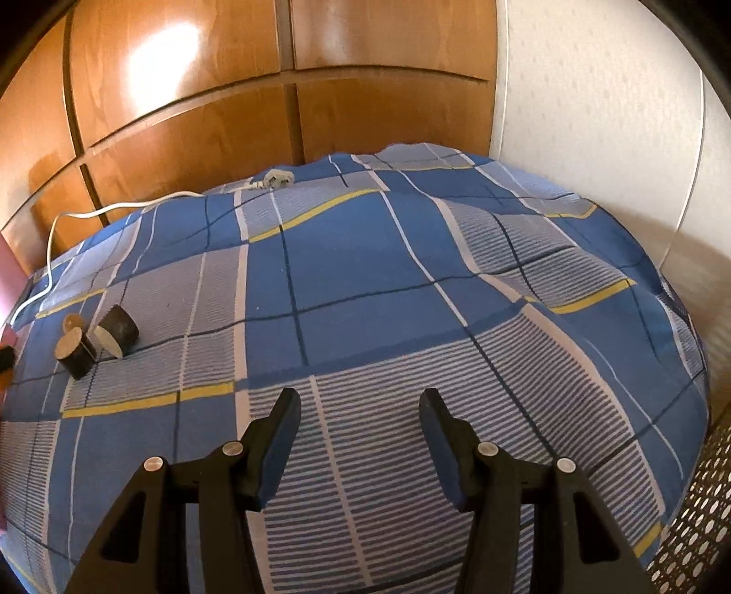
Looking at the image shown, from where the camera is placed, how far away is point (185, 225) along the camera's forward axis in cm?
26.7

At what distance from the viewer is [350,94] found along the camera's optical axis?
0.345 meters

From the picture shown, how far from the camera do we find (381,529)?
0.087 metres

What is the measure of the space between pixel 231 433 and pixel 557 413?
158 mm

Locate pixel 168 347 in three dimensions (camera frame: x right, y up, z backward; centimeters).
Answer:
(-12.8, -1.9, -15.7)

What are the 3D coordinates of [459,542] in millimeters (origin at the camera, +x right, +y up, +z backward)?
(40, -88, -80)

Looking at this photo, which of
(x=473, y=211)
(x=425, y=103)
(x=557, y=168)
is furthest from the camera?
(x=425, y=103)

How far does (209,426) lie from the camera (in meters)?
0.120

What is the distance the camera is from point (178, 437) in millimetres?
114

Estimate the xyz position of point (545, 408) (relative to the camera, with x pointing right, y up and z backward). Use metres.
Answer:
(0.092, -0.044, -0.111)

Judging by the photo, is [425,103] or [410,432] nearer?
[410,432]

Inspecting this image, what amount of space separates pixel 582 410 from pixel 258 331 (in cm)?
18.2

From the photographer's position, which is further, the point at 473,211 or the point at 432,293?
the point at 473,211

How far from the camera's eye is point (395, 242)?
0.219m

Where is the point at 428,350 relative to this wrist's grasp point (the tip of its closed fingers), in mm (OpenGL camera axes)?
(37, 20, -21)

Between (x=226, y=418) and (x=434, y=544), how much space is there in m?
0.112

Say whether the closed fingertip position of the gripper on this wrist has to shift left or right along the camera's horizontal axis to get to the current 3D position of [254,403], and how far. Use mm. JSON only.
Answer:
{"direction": "left", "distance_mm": 53}

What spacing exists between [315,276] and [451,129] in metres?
0.452

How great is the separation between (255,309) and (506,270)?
0.614 ft

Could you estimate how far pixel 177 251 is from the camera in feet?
0.795

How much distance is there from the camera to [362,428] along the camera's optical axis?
12.1cm

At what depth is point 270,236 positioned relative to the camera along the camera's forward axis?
241 mm

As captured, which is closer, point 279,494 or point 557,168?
point 279,494

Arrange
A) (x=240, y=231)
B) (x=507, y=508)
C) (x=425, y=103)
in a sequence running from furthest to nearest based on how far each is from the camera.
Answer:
(x=425, y=103), (x=240, y=231), (x=507, y=508)

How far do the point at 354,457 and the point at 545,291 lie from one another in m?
0.179

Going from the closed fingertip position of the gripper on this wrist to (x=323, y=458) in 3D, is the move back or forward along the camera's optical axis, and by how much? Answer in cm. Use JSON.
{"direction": "back", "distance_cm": 1.9}

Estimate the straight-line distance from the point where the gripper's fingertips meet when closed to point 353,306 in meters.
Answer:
0.066
